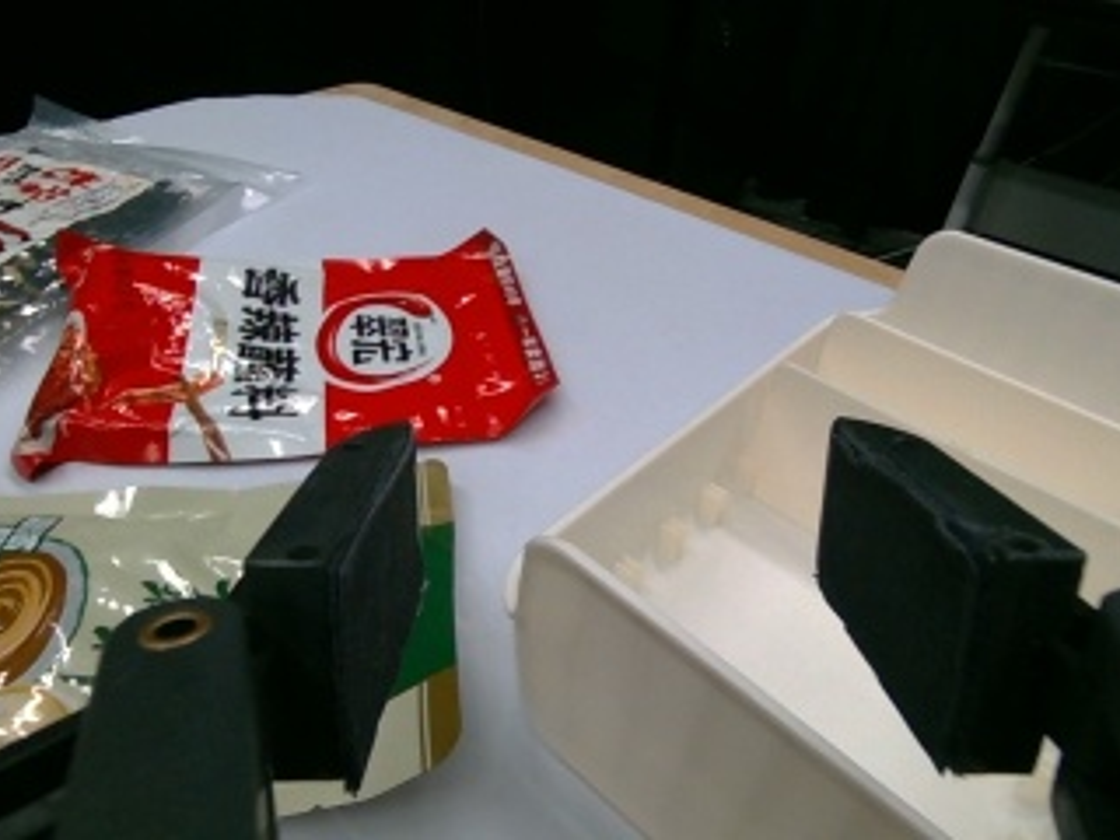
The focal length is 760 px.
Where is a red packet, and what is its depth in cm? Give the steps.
Location: (229, 358)
Edge pixels: (56, 354), (534, 317)
Size in pixels = √((534 - 56)² + (354 - 317)²) = 479 px
True size ≈ 20.3 cm
Distance = focal length · true size / size in pixels = 760 · 20.3 / 479 = 32.2 cm
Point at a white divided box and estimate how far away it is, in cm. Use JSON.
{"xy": [1104, 397], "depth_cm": 26.0}
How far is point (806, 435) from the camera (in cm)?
26.7
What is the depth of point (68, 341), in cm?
30.5
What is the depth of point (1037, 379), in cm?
27.3
